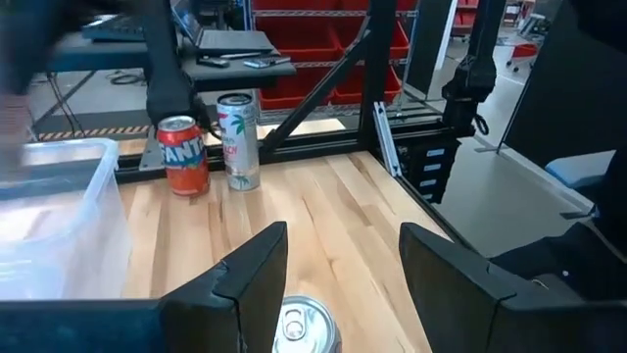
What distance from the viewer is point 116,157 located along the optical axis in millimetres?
351

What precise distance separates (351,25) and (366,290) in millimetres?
2494

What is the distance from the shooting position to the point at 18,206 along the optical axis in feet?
1.617

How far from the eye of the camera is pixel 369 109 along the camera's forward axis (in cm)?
63.1

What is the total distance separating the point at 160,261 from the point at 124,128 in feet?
8.321

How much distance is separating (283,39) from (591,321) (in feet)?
8.448

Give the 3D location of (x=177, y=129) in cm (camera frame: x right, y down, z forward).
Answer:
(-20.4, -7.3, 46.5)

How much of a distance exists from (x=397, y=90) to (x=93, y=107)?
271.6 cm

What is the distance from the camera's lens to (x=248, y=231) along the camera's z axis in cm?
46.4

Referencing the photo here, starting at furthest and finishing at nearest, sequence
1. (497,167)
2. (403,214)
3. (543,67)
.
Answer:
(497,167), (543,67), (403,214)

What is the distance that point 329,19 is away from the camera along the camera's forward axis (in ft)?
7.899

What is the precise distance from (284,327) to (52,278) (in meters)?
0.159

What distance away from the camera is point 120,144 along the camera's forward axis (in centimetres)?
66.0

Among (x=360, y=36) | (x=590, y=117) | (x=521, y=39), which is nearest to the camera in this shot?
(x=360, y=36)

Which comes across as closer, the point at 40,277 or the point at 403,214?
the point at 40,277

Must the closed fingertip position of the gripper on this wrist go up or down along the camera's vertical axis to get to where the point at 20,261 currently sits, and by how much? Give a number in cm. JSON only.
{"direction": "down", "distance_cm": 3.7}

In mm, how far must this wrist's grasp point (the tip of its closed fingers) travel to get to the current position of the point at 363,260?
332

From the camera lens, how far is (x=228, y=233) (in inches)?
18.08

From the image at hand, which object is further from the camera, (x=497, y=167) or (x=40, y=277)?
(x=497, y=167)

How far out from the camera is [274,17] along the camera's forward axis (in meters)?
2.286

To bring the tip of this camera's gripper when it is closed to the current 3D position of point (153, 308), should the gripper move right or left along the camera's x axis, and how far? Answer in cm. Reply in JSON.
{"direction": "left", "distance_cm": 2.8}

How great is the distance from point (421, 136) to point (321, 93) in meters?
0.263

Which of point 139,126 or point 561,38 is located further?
point 139,126

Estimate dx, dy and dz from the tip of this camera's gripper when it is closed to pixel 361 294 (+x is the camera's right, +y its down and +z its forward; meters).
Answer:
(0.045, 0.118, 0.269)

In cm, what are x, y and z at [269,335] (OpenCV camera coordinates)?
(-1.2, 4.1, 8.2)

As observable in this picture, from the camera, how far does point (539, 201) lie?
2048 mm

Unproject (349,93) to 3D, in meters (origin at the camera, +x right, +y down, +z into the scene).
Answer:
(0.247, -0.640, 2.367)
